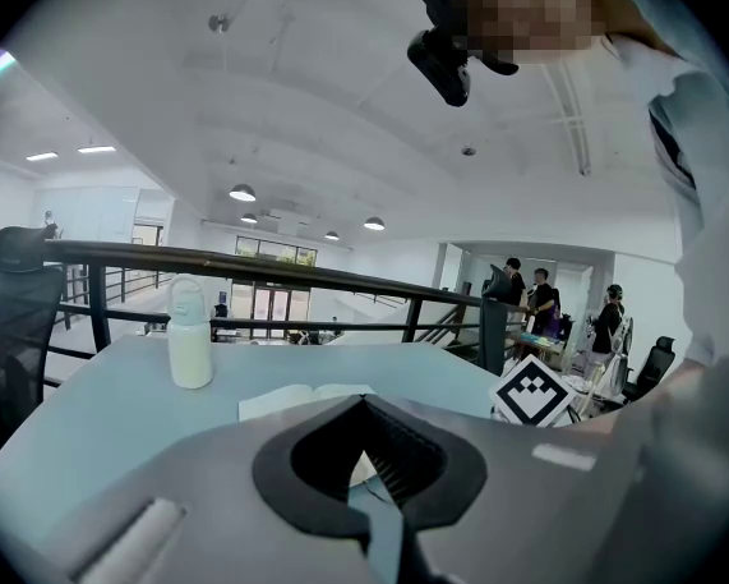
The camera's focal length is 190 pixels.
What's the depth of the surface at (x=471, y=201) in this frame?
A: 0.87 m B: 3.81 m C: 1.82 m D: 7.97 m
B
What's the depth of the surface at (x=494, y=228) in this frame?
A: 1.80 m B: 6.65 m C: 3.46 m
C
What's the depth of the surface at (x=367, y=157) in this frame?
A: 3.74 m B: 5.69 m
A
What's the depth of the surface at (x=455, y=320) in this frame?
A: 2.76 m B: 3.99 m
B
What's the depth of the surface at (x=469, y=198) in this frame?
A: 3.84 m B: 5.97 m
A
